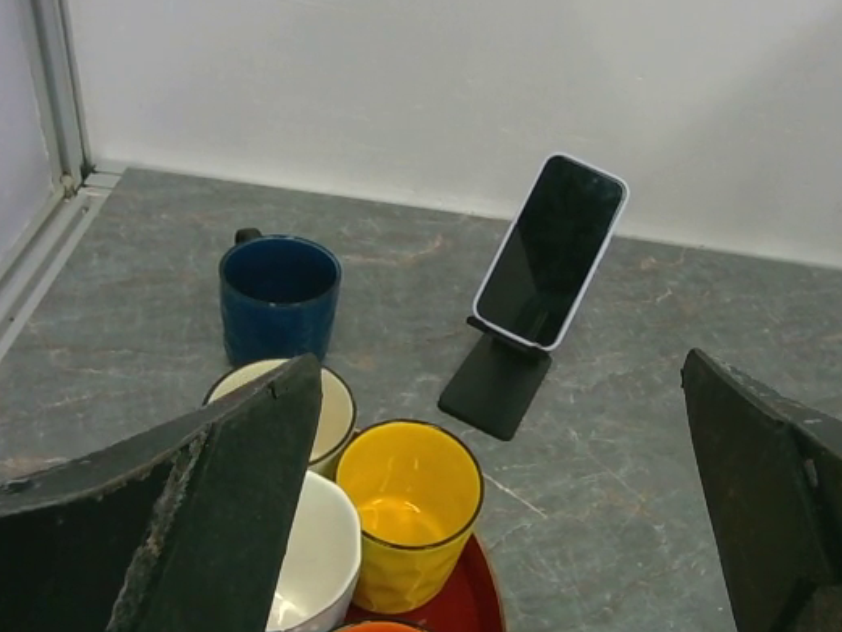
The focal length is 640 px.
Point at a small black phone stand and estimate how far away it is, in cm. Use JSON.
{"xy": [490, 390], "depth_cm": 55.0}
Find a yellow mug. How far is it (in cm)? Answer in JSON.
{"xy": [408, 474], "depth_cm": 42.0}
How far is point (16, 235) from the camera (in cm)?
60.0
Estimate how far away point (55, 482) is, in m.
0.077
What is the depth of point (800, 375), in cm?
69.7
